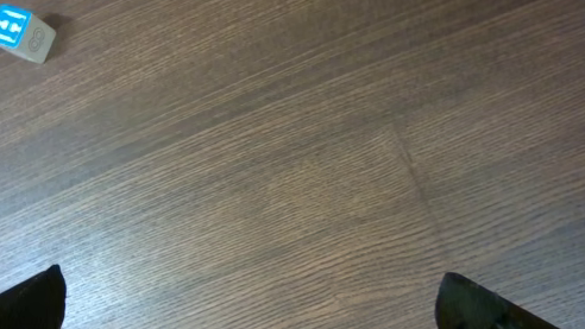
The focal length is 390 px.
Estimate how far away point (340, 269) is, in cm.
24.8
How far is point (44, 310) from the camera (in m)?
0.09
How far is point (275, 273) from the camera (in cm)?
25.3
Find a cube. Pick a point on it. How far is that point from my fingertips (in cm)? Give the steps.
Where the fingertips would meet: at (250, 291), depth ≈ 9.5 cm
Cube: at (20, 33), depth ≈ 28.6 cm
Ahead = object depth − fingertip depth = 28.6 − 9.5 = 19.1 cm
Right of the fingertips ≈ -17.1 cm
Down from the fingertips ≈ -12.1 cm
Total distance = √(ahead² + right² + down²) = √(19.1² + (-17.1)² + (-12.1)²) = 28.3 cm
